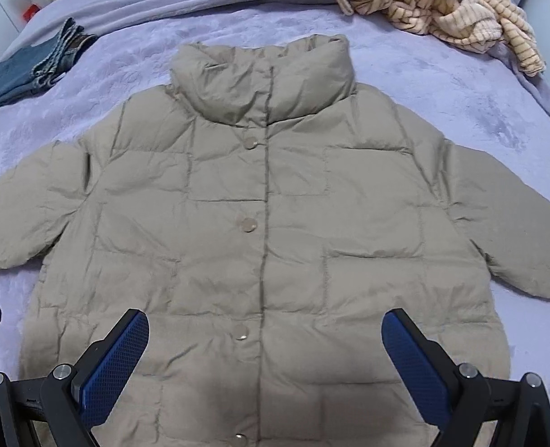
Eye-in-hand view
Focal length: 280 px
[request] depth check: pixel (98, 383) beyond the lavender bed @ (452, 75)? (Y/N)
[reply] N
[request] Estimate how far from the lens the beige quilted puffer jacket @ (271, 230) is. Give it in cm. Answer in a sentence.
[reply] Measured from the camera, the beige quilted puffer jacket @ (271, 230) is 27 centimetres away.
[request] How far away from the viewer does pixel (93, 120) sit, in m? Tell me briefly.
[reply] Pixel (93, 120) lies at roughly 0.34 metres from the camera.
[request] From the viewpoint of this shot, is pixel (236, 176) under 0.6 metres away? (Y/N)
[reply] Y
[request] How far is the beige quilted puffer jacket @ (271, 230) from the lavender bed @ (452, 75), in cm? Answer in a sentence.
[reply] The 3D distance between the beige quilted puffer jacket @ (271, 230) and the lavender bed @ (452, 75) comes to 45 centimetres.
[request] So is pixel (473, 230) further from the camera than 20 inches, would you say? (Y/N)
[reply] N
